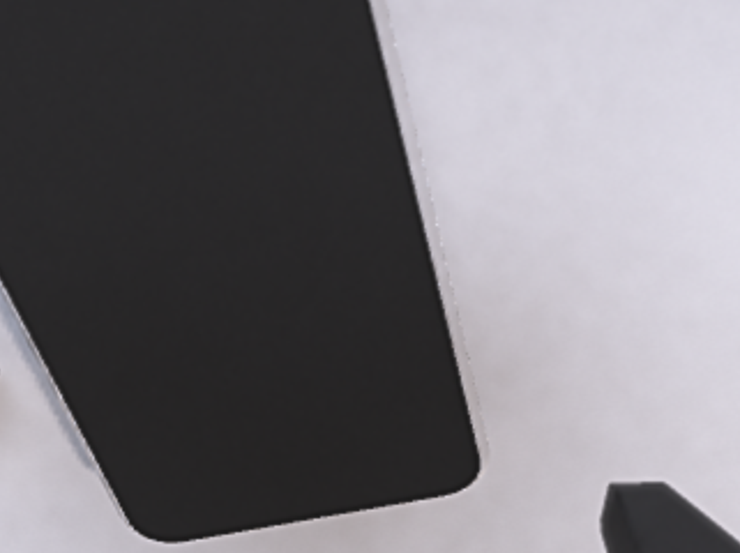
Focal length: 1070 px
<question>pointing line of jaws within 1 centimetre of the phone
(yes/no)</question>
<answer>No.</answer>
<question>I want to know the distance between the gripper fingertips and the spot at x=56, y=519. In centimetres, please.</question>
<answer>13.1</answer>
<question>Left or right of the claw is the spot at x=104, y=390?</question>
<answer>left</answer>
<question>Tell me how far into the scene the phone sits, measured from the camera. In centimetres, please.</question>
<answer>15.5</answer>
